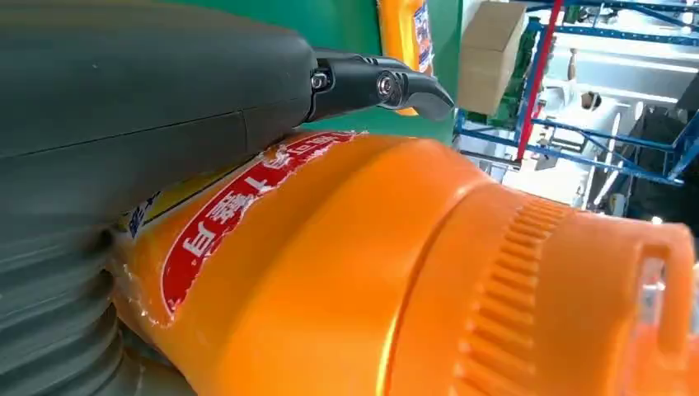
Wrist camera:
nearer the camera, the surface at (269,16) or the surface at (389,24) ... the surface at (269,16)
